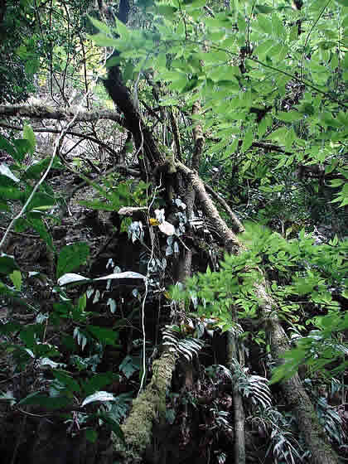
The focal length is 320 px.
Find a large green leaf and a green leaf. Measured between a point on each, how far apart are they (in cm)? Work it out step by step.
Large green leaf: at (72, 258), depth ≈ 138.3 cm
Green leaf: at (45, 401), depth ≈ 133.5 cm
Gap in the image plane ≈ 61.0 cm
Depth gap = 138.3 − 133.5 = 4.8 cm
Total distance = √(gap in the image plane² + depth gap²) = √(61.0² + 4.8²) = 61.2 cm
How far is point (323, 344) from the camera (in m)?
1.776
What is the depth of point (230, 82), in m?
1.686
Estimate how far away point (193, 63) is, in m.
1.683
